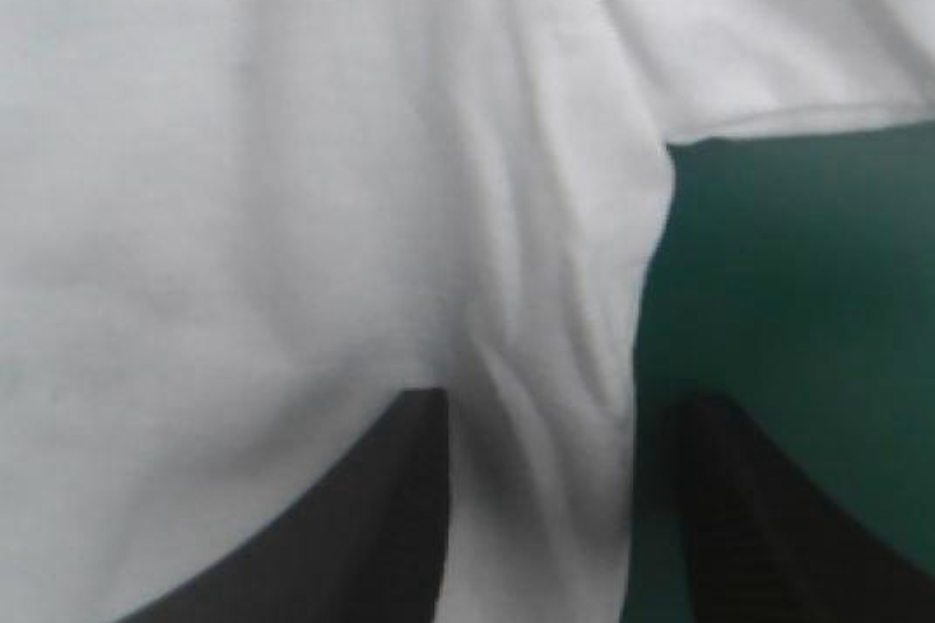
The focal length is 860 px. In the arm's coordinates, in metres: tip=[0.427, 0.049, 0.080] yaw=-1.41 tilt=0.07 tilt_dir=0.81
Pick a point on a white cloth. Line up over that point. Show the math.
White cloth: pixel (342, 105)
Going straight down, the gripper lands at: (565, 453)
Offset right in the image ~ -0.028 m
Offset up in the image ~ 0.050 m
Image right, in the arm's axes = (cos(yaw), sin(yaw)) = (cos(-1.41), sin(-1.41)) = (0.160, -0.987)
Image up, in the arm's axes = (-sin(yaw), cos(yaw)) = (0.987, 0.160)
Move = offset right * image right + offset up * image up = -0.028 * (0.160, -0.987) + 0.050 * (0.987, 0.160) = (0.045, 0.036) m
Target = tip + move = (0.427, 0.049) + (0.045, 0.036) = (0.472, 0.085) m
Length of the move = sqrt(0.045**2 + 0.036**2) = 0.058 m
Lined up already (within 0.02 m)? 0.058 >= 0.02, so no
